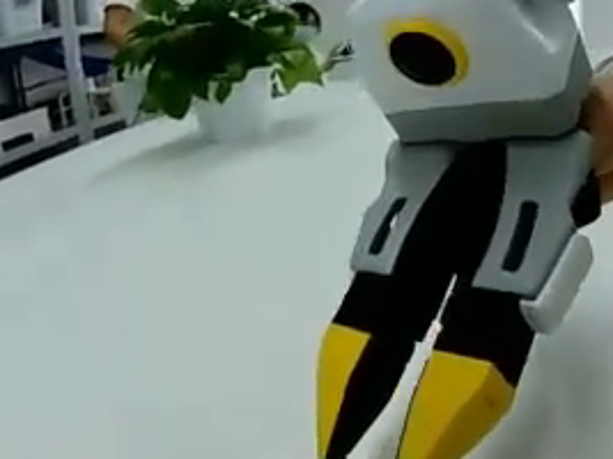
[request] Guess how far the spot at pixel (343, 157) is from the lens. Use millimeters. A rough figure will do. Answer in JSON.
[reply] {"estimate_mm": 651}
[request] Let me know the depth of the spot at pixel (187, 51). Use millimeters. A rough figure will do. Answer in JSON.
[reply] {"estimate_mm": 762}
[request] Quick sanity check: the spot at pixel (189, 423) more than 300 millimeters out from the camera? Answer in JSON.
[reply] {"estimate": false}
